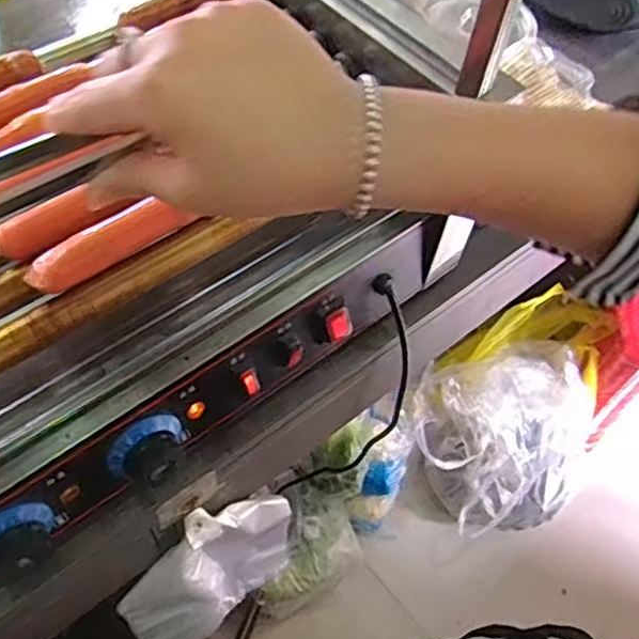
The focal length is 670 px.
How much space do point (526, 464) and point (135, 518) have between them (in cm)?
92.4

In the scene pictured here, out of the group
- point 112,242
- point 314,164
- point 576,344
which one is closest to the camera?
point 314,164

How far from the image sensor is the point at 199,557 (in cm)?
63.1

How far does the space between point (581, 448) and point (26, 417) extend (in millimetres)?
1326

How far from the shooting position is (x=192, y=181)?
0.263m

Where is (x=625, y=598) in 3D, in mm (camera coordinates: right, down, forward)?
(607, 556, 1338)

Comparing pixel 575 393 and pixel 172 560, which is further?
pixel 575 393

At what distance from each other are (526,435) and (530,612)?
1.198 feet

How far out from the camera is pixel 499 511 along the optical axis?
1302mm

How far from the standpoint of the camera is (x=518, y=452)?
126.9 cm

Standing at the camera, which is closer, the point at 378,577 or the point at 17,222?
the point at 17,222

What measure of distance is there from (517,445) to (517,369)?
0.142 m

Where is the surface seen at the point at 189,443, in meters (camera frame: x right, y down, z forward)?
(-0.099, 0.095, 0.506)

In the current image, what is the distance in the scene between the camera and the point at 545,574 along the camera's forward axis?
1353 millimetres

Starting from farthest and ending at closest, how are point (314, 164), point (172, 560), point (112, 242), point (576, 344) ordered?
point (576, 344), point (172, 560), point (112, 242), point (314, 164)

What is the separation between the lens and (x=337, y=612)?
1282 mm

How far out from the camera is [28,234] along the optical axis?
41.1cm

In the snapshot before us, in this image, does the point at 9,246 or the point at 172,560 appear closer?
the point at 9,246

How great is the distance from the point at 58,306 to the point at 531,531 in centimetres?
122.1

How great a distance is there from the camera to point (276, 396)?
0.566m

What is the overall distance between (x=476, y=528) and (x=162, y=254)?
1.069m

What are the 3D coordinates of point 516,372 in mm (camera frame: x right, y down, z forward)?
(368, 100, 1275)

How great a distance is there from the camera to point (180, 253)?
16.75 inches
